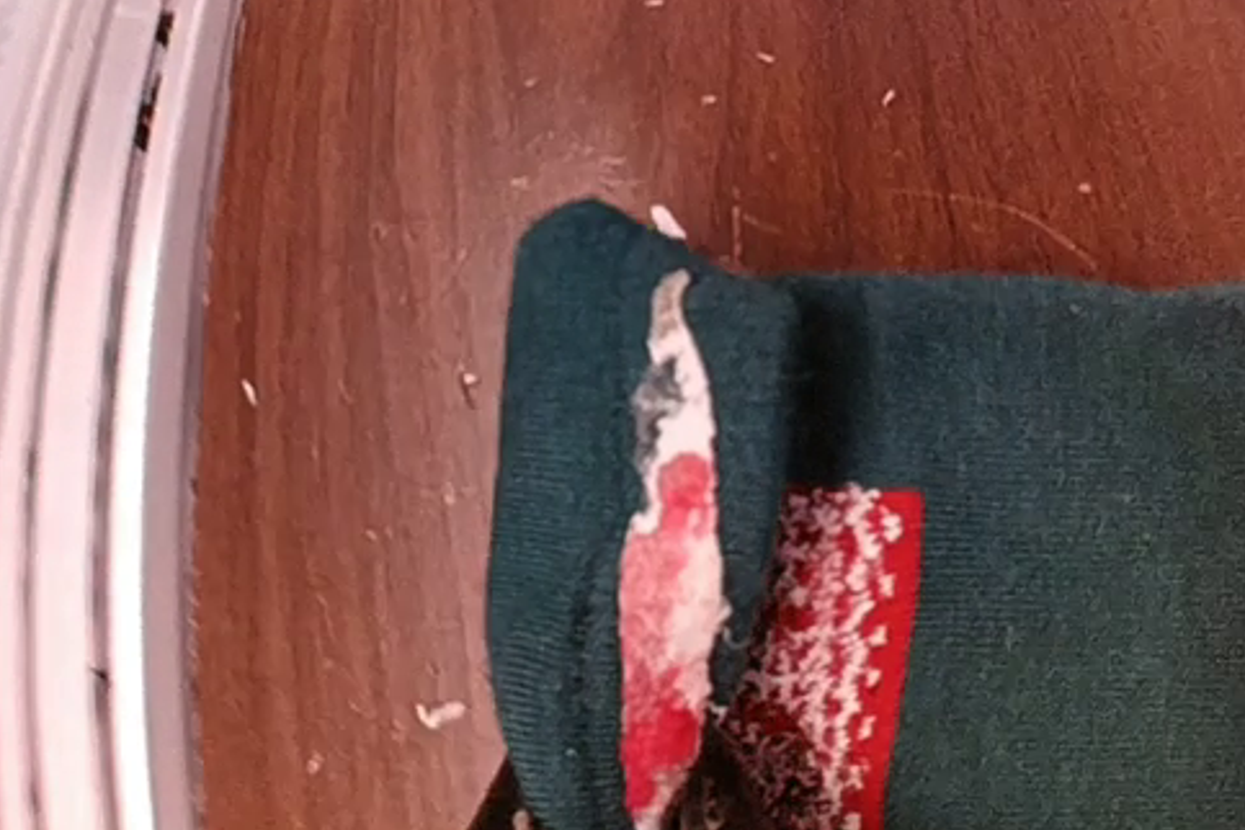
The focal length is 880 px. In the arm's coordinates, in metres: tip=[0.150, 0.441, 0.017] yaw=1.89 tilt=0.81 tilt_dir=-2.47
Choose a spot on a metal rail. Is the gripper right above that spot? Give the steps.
Metal rail: at (55, 462)
Where the gripper would land: (646, 758)
Error right in the image ≈ -0.133 m
Error up in the image ≈ 0.045 m
Image right, in the arm's axes = (cos(yaw), sin(yaw)) = (cos(1.89), sin(1.89)) = (-0.314, 0.949)
Image up, in the arm's axes = (-sin(yaw), cos(yaw)) = (-0.949, -0.314)
Move = error right * image right + error up * image up = -0.133 * (-0.314, 0.949) + 0.045 * (-0.949, -0.314) = (-0.001, -0.140) m
New position = tip + move = (0.150, 0.441) + (-0.001, -0.140) = (0.149, 0.301) m
Distance to move = sqrt((-0.001)^2 + (-0.140)^2) = 0.140 m
Lined up (within 0.02 m)? 0.140 >= 0.02, so no
